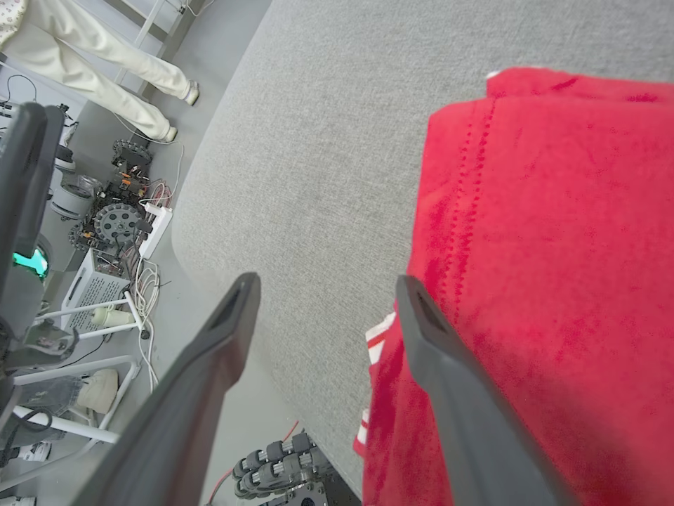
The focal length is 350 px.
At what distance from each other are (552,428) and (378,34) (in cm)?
24.5

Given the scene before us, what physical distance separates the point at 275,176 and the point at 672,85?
23.1cm

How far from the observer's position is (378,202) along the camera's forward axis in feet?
0.647

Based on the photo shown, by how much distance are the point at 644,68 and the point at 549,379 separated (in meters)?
0.117

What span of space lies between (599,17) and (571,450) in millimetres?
165

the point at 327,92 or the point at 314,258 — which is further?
the point at 327,92

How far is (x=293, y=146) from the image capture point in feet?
0.894

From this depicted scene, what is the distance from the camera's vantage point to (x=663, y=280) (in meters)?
0.098

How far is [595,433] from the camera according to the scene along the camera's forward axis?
4.21 inches

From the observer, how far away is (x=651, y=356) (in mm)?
100

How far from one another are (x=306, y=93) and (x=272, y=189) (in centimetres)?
8.4

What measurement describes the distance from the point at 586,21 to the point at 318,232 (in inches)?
6.54

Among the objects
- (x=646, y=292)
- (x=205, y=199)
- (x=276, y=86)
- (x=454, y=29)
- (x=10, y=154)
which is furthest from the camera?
(x=205, y=199)

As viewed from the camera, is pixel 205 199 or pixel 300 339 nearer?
pixel 300 339

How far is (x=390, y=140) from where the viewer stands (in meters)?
0.202

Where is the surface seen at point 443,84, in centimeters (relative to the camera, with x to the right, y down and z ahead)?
(5.6, -9.0, 18.6)

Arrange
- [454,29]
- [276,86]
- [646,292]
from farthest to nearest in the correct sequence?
[276,86]
[454,29]
[646,292]

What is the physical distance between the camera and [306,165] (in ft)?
0.833

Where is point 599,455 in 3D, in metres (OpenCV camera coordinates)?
(0.079, 0.061, 0.106)

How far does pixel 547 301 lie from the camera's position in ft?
0.358

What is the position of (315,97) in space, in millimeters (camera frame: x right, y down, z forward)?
(-17, -123, 270)

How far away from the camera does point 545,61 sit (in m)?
0.152
